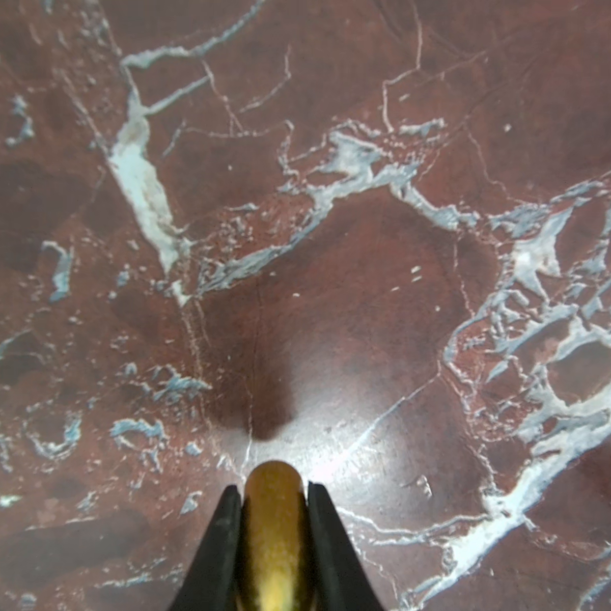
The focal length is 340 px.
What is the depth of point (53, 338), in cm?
10.3
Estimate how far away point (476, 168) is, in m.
0.102
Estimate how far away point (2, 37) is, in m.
0.086
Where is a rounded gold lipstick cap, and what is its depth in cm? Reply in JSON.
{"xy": [272, 529], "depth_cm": 7.7}
